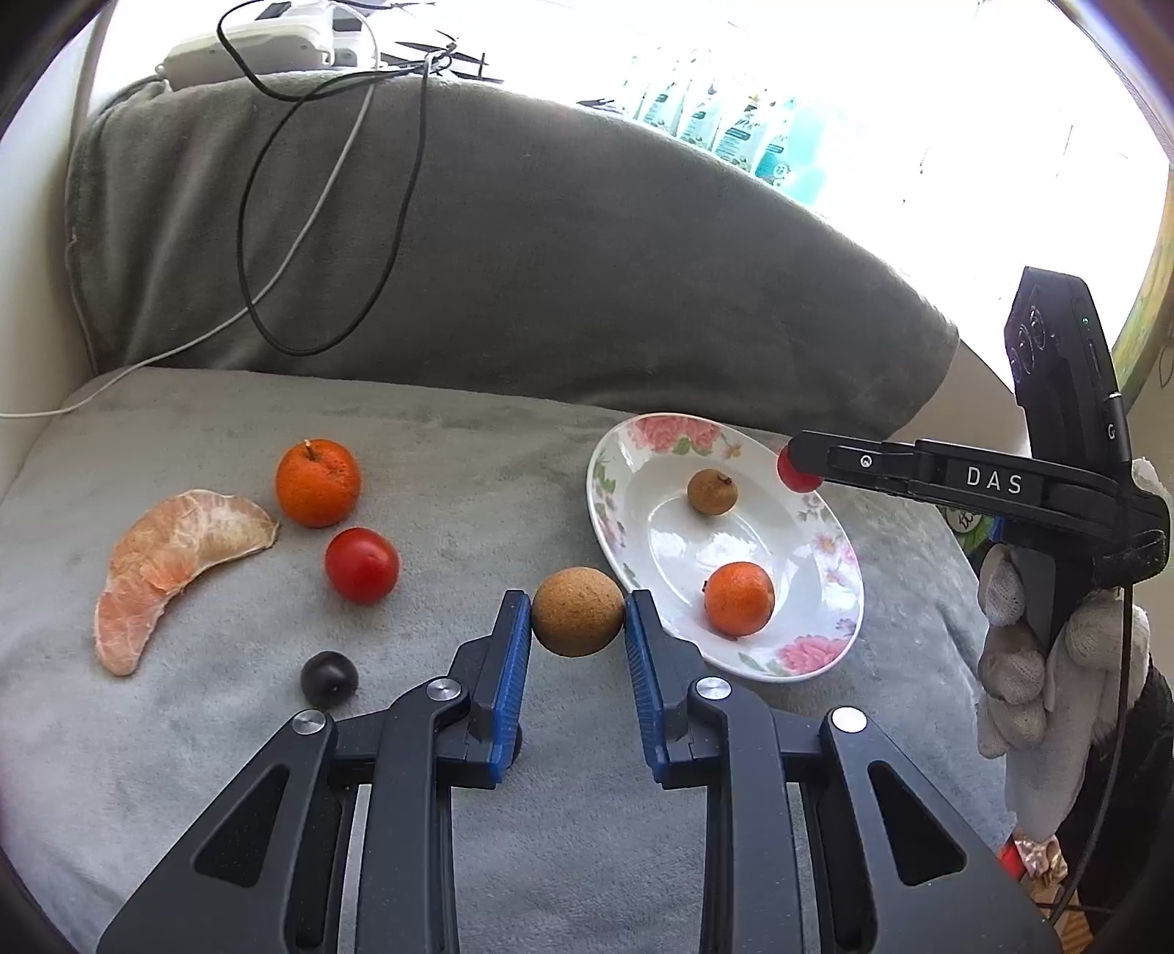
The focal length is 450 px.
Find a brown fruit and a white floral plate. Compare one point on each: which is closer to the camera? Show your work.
Brown fruit: at (577, 614), depth ≈ 11.5 cm
White floral plate: at (658, 544), depth ≈ 23.9 cm
Compare the depths: 11.5 < 23.9
Answer: brown fruit
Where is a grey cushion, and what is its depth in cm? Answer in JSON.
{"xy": [577, 856], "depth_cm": 12.1}
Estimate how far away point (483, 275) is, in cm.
25.1
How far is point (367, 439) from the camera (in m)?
0.228
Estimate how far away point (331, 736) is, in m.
0.063
